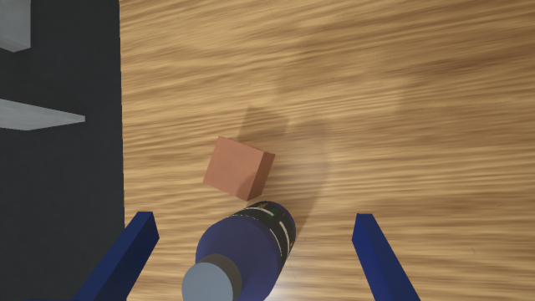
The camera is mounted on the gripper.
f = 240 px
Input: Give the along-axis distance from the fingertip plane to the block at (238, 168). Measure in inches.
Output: Approximately 3.4in
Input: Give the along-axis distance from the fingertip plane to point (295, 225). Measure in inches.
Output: Approximately 3.5in
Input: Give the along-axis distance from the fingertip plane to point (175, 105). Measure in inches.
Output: Approximately 7.1in
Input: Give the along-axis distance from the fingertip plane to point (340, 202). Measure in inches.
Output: Approximately 3.6in
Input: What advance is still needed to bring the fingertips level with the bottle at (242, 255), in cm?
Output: Approximately 0.5cm
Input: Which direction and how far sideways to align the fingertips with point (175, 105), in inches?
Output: Left: 4.1in
